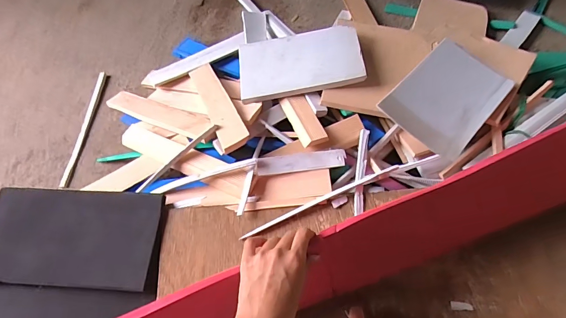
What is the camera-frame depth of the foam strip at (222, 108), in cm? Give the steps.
Opposite edges: (200, 66), (238, 148)
Physical size parallel to the image plane ≈ 17.1 cm
Apparent size = √((238 − 200)² + (148 − 66)²) = 90 px
Focal length ≈ 370 px
Depth = focal length × physical size / apparent size = 370 × 17.1 / 90 = 70.3 cm
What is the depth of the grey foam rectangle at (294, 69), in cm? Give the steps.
Opposite edges: (239, 76), (361, 53)
Physical size parallel to the image plane ≈ 23.4 cm
Apparent size = √((361 − 239)² + (76 − 53)²) = 124 px
Depth = focal length × physical size / apparent size = 370 × 23.4 / 124 = 69.8 cm
